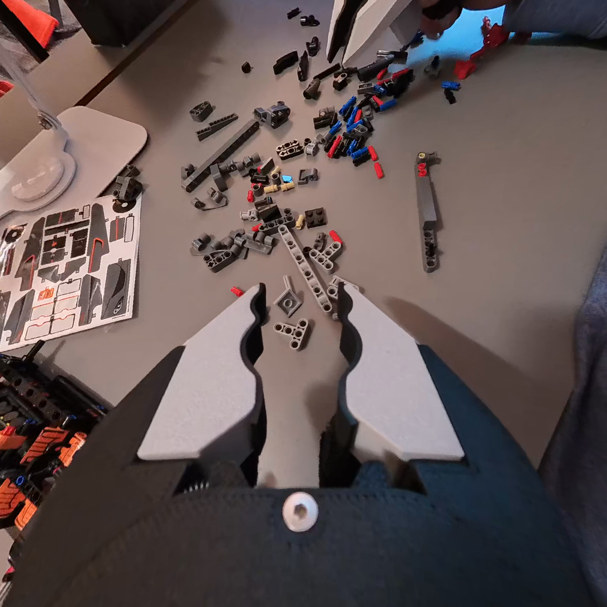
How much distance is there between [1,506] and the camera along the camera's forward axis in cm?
16.3

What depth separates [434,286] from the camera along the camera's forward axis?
0.658ft

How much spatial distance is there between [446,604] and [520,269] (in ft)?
0.694

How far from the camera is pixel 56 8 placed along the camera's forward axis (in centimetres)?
257.2

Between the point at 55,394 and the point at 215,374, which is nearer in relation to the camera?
the point at 215,374

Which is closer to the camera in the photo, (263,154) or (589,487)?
(589,487)

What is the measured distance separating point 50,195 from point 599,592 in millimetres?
508

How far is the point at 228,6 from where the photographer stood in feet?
1.352

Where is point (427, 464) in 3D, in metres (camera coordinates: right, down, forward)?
(0.026, 0.035, 0.059)

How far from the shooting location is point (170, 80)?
0.367 meters

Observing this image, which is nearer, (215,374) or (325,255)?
(215,374)

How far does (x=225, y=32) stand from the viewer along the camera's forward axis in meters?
0.387

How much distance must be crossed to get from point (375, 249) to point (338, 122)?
0.141 metres

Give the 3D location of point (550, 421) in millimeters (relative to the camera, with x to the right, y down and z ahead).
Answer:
(139, 67, 157)

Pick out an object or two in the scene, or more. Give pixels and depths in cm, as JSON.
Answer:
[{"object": "T-beam", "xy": [293, 332], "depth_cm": 19.8}]

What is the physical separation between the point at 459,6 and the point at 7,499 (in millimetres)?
487

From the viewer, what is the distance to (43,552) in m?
0.045

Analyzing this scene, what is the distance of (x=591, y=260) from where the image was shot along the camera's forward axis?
18.8 cm
